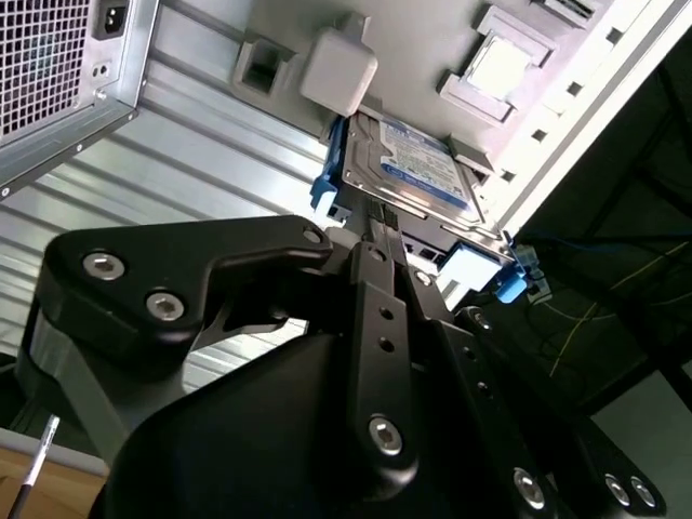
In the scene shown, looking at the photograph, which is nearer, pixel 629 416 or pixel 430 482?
pixel 430 482

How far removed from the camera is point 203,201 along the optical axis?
0.388m

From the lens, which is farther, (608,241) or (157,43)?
(608,241)

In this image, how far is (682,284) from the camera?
138.1 centimetres

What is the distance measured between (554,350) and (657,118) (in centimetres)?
85.2

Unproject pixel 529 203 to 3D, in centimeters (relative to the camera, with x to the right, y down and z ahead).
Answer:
(16.2, -4.7, 37.4)

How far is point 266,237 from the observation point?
10.6 cm

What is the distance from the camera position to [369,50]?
0.183 m

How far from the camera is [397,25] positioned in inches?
11.67

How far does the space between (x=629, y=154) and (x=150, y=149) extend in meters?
1.251

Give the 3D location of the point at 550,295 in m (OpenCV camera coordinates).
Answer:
(0.690, 0.128, 1.423)

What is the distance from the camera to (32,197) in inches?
15.52

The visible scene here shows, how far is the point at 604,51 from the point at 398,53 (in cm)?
14.9

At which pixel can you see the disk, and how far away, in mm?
(416, 167), 260 mm

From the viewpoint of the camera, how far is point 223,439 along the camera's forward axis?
0.061m

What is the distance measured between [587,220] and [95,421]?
1.434m

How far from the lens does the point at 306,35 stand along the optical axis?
0.304 meters

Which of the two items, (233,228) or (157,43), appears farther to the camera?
(157,43)
